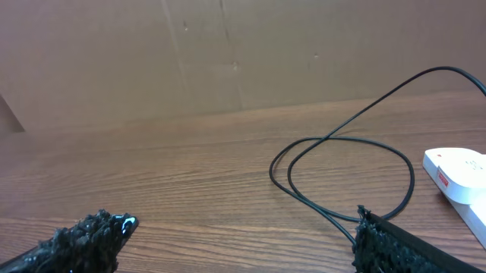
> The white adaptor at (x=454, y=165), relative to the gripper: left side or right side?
right
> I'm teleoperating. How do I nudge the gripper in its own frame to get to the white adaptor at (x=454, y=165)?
right: 23.5 cm, then down: 7.1 cm, then forward: 16.1 cm
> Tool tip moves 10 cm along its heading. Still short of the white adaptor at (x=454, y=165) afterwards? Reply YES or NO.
YES
